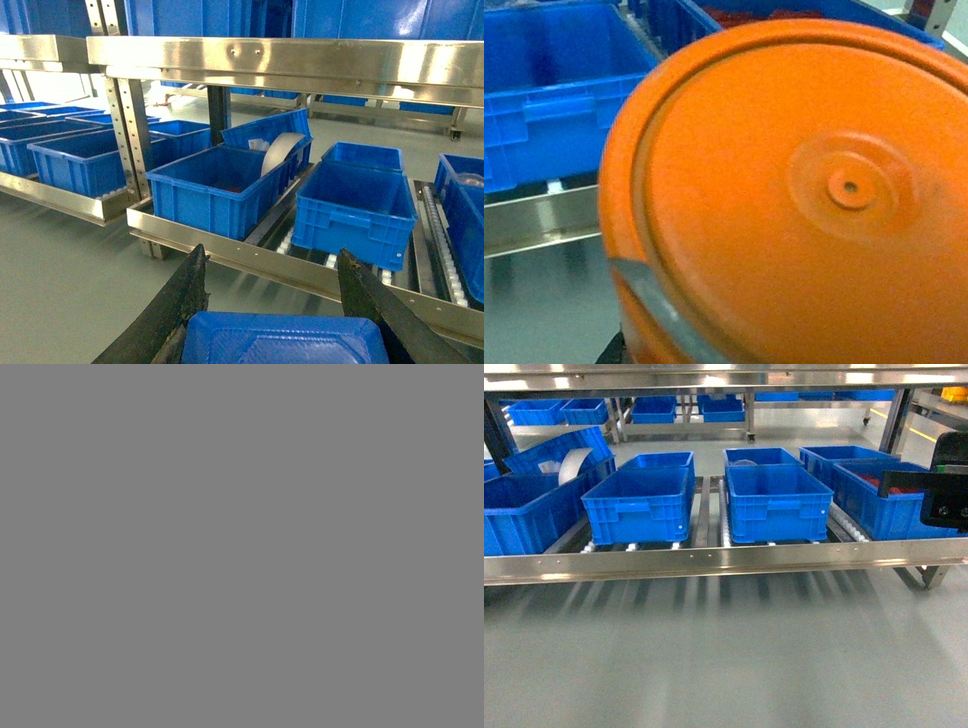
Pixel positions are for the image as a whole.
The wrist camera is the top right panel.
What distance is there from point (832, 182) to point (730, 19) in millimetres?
1127

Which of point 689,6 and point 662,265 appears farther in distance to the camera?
point 689,6

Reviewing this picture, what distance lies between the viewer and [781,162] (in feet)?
0.217

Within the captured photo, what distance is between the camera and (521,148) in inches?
29.34

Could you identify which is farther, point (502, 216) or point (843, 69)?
point (502, 216)

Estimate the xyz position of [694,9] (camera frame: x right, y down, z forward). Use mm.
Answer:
(-64, -348, 1053)

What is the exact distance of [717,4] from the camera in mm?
1188

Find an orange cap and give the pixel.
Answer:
(832, 237)

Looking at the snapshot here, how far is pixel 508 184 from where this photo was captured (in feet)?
2.502

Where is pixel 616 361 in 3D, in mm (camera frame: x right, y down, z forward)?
(-19, 31, 83)

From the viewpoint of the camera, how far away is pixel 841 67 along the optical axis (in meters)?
0.068

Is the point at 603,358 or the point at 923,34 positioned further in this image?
the point at 923,34

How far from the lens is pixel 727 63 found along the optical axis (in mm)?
67

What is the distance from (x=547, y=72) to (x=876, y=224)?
1.137 meters

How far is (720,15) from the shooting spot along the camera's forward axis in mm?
1160

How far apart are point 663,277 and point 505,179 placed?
769mm

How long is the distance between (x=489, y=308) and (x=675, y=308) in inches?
42.40

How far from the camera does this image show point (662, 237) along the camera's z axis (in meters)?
0.068
